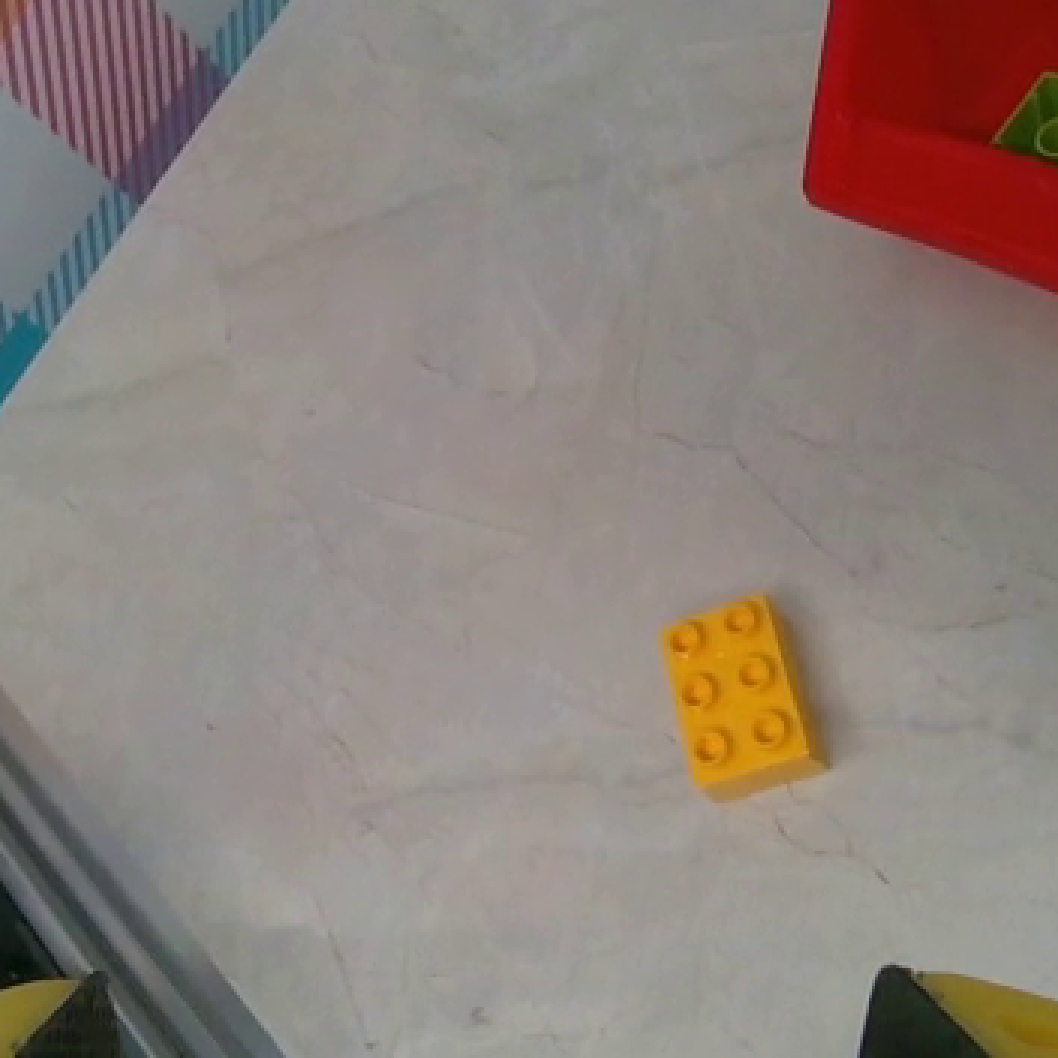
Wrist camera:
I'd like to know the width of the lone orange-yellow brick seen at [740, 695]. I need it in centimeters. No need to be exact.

3 cm.

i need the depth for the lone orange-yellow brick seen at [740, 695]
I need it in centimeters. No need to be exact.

31 cm.

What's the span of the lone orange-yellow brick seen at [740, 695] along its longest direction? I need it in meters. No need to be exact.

0.05 m.

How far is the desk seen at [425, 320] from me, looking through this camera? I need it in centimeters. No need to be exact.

45 cm.

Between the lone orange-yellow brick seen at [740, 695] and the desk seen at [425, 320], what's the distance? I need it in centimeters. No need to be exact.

21 cm.

